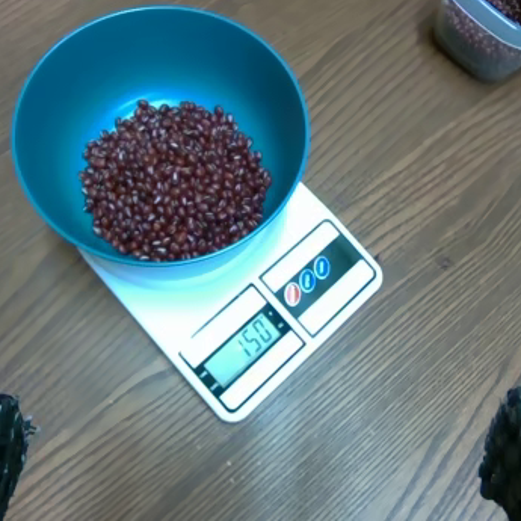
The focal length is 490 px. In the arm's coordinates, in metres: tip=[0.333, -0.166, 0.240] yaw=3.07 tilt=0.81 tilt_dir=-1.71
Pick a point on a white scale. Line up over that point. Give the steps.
White scale: at (237, 311)
Where the gripper would land: (236, 427)
Error right in the image ≈ -0.001 m
Error up in the image ≈ 0.073 m
Image right, in the arm's axes = (cos(yaw), sin(yaw)) = (cos(3.07), sin(3.07)) = (-0.997, 0.072)
Image up, in the arm's axes = (-sin(yaw), cos(yaw)) = (-0.072, -0.997)
Move = error right × image right + error up × image up = -0.001 × (-0.997, 0.072) + 0.073 × (-0.072, -0.997) = (-0.004, -0.073) m
Target = tip + move = (0.333, -0.166) + (-0.004, -0.073) = (0.329, -0.239) m
Length of the move = √((-0.004)² + (-0.073)²) = 0.073 m
Lined up to begin with (within 0.02 m)? 0.073 ≥ 0.02, so no
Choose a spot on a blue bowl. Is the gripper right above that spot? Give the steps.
Blue bowl: at (160, 53)
Where the gripper would land: (236, 427)
Error right in the image ≈ -0.058 m
Error up in the image ≈ 0.233 m
Image right, in the arm's axes = (cos(yaw), sin(yaw)) = (cos(3.07), sin(3.07)) = (-0.997, 0.072)
Image up, in the arm's axes = (-sin(yaw), cos(yaw)) = (-0.072, -0.997)
Move = error right × image right + error up × image up = -0.058 × (-0.997, 0.072) + 0.233 × (-0.072, -0.997) = (0.041, -0.236) m
Target = tip + move = (0.333, -0.166) + (0.041, -0.236) = (0.374, -0.402) m
Length of the move = √(0.041² + (-0.236)²) = 0.240 m
Lined up (within 0.02 m)? 0.240 ≥ 0.02, so no
